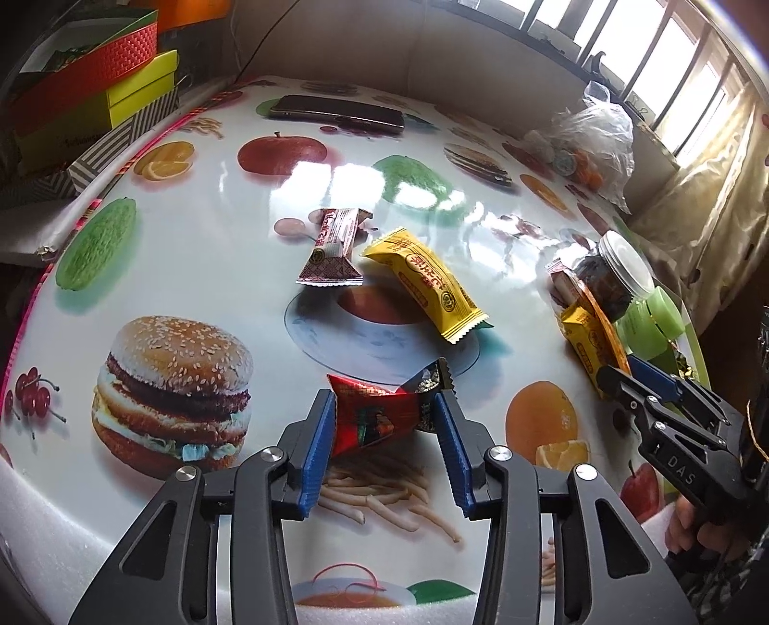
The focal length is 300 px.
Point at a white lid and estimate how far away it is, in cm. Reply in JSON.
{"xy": [618, 252], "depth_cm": 18.1}
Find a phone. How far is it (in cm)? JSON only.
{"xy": [337, 111], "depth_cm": 28.3}
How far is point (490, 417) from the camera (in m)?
0.148
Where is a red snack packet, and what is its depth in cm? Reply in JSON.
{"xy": [329, 265], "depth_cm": 15.5}
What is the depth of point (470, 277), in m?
0.198
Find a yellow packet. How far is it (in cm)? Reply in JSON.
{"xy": [415, 265], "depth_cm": 16.2}
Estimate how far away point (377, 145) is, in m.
0.268
